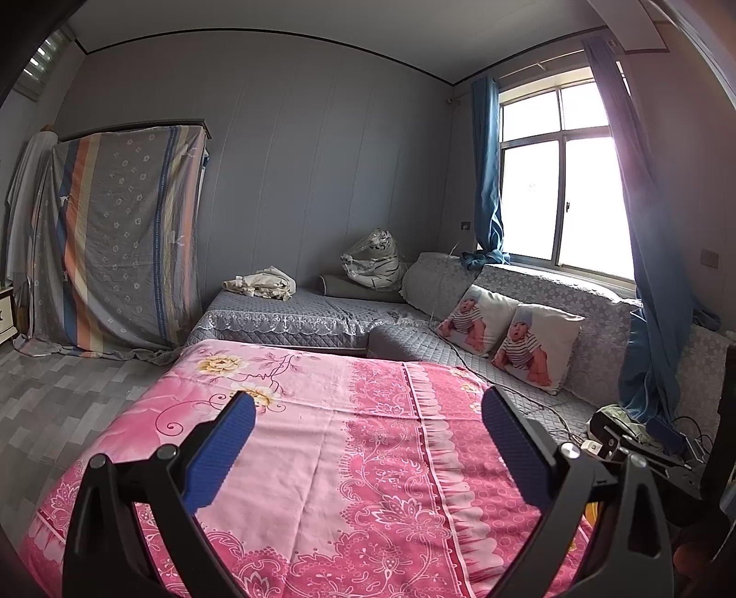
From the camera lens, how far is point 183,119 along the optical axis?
1.319 metres

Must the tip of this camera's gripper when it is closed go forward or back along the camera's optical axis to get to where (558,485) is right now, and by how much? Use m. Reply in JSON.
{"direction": "back", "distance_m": 0.072}

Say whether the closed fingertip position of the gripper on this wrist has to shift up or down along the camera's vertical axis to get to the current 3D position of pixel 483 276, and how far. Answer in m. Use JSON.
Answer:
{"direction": "up", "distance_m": 0.280}

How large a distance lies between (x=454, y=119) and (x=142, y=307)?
338.8 centimetres

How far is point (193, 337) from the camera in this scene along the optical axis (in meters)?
1.238

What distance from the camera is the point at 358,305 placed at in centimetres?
207.1

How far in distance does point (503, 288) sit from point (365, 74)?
96.04 inches

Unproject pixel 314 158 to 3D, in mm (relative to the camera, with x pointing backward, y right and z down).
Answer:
(-2186, -472, -1352)

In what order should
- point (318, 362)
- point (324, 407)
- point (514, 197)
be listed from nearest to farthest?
point (324, 407) → point (318, 362) → point (514, 197)

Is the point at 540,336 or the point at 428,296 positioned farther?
the point at 428,296

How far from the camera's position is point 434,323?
6.043 ft

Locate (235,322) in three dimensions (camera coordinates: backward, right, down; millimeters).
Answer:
(-1371, -695, 49)

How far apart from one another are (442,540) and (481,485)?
0.119m

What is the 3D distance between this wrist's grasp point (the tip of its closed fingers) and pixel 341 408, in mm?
402

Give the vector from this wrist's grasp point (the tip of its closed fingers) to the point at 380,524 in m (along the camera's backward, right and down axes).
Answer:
(-0.129, 0.014, 0.209)

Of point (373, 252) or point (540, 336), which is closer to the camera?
point (540, 336)

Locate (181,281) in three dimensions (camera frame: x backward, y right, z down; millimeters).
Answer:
(-1612, -1269, -211)

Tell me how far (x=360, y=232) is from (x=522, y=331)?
174.8 centimetres

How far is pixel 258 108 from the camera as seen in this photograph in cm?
186.1

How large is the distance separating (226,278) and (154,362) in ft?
3.152

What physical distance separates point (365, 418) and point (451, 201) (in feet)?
8.676

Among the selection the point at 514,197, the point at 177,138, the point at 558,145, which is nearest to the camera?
the point at 177,138

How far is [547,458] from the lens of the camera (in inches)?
2.62

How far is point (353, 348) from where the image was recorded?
160.2 cm

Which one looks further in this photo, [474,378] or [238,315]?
[238,315]

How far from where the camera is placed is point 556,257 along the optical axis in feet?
5.473

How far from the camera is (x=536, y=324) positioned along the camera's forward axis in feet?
3.774
